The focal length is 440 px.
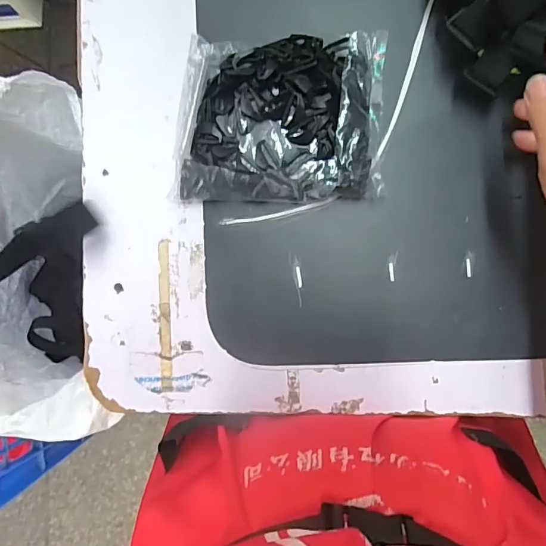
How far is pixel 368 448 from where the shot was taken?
312 millimetres

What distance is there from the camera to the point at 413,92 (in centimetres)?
38.0

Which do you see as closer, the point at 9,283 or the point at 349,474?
the point at 349,474

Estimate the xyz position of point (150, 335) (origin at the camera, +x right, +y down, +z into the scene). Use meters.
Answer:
(-0.109, 0.055, 0.393)

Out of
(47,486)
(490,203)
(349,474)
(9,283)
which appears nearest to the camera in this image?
(349,474)

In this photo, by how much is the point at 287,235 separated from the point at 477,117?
188 millimetres

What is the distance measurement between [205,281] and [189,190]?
0.081 meters

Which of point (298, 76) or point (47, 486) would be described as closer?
point (298, 76)

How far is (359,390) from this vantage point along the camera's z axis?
37.6 cm

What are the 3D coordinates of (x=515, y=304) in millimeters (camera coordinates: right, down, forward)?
(198, 26, 362)

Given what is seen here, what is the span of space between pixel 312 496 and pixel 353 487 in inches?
1.11

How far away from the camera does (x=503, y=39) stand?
1.054 feet

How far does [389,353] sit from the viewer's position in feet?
1.232

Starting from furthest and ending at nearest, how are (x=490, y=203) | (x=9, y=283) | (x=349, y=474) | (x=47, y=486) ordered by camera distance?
(x=47, y=486), (x=9, y=283), (x=490, y=203), (x=349, y=474)

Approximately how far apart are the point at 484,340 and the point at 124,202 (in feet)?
1.090

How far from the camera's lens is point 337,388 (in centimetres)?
37.7

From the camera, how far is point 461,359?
1.201 ft

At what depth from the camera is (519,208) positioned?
0.367 metres

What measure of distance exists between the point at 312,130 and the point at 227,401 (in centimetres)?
24.5

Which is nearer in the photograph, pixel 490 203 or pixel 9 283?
pixel 490 203

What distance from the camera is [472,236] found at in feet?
1.222

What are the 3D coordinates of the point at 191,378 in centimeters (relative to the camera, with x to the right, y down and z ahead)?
(-7.2, 9.3, 38.9)

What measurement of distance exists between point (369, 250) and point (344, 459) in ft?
0.552
